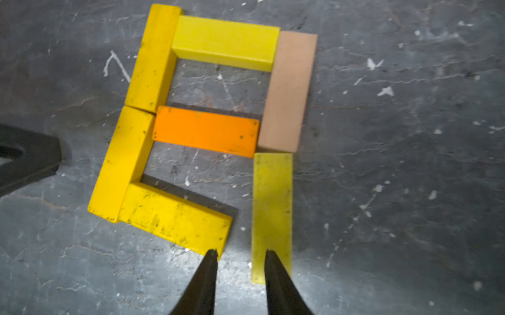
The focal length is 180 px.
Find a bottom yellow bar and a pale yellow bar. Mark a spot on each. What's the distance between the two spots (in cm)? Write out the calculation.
Bottom yellow bar: pixel (175, 218), depth ≈ 14.1 cm
Pale yellow bar: pixel (271, 213), depth ≈ 13.1 cm
Offset in the image plane ≈ 7.6 cm
Depth offset = 14.1 − 13.1 = 1.0 cm
Distance = √(offset in the image plane² + depth offset²) = √(7.6² + 1.0²) = 7.7 cm
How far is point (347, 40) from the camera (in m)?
0.150
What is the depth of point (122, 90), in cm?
17.2
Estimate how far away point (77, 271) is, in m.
0.160
